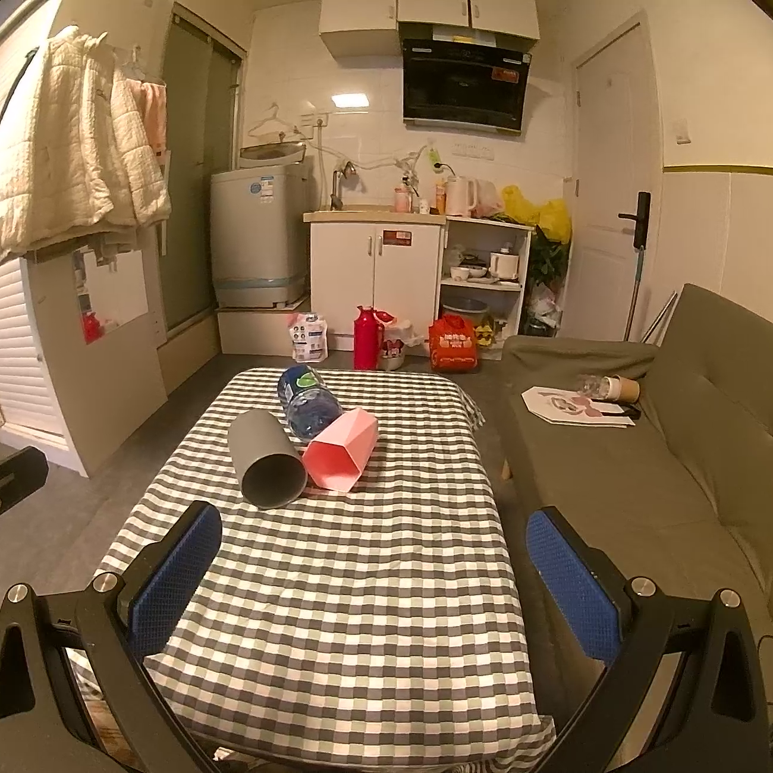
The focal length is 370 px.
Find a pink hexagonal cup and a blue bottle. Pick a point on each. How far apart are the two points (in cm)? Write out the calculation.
Pink hexagonal cup: pixel (338, 455), depth ~ 39.9 cm
Blue bottle: pixel (308, 404), depth ~ 45.7 cm
Difference in the image plane ~ 7.0 cm
Depth difference = 45.7 - 39.9 = 5.8 cm
Straight-line distance = sqrt(difference in the image plane**2 + depth difference**2) = sqrt(7.0**2 + 5.8**2) = 9.1 cm
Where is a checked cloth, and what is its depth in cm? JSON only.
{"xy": [354, 629], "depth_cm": 24.9}
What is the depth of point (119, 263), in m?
1.123
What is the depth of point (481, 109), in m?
1.612
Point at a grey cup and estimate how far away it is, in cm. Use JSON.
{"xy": [262, 478], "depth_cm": 39.5}
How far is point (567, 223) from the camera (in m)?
1.753
